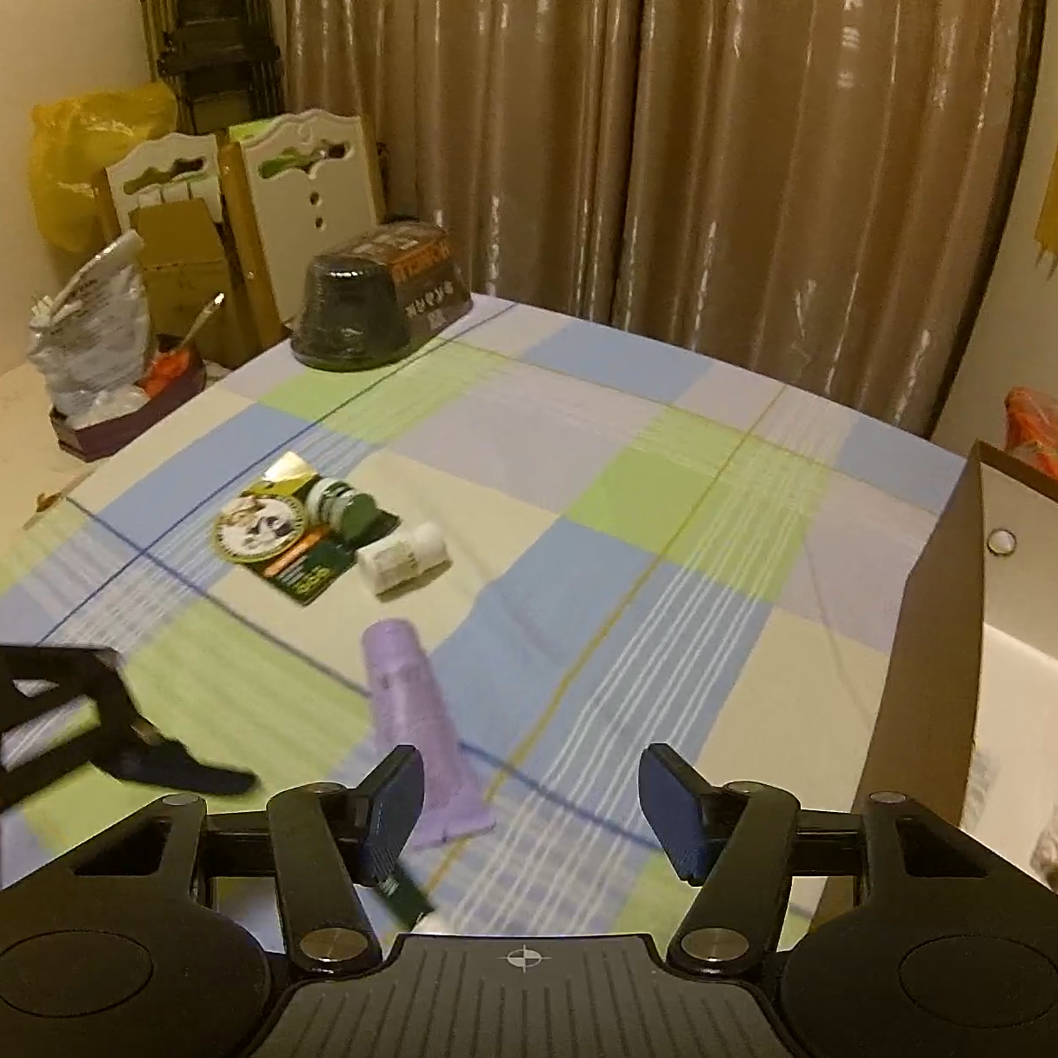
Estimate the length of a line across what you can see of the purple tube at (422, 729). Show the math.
Actual span ≈ 3.7 cm
Edge pixels: (376, 744), (452, 720)
Span in the image = sqrt((452 - 376)^2 + (744 - 720)^2) = 80 px
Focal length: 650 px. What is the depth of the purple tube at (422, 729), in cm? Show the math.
Distance = focal length * actual span / span in the image = 650 * 3.7 / 80 = 30.1 cm
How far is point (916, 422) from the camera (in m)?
1.192
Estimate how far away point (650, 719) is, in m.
0.304
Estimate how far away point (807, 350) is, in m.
1.271
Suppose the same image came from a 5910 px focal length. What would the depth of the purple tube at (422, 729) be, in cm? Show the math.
Distance = focal length * actual span / span in the image = 5910 * 3.7 / 80 = 273.3 cm
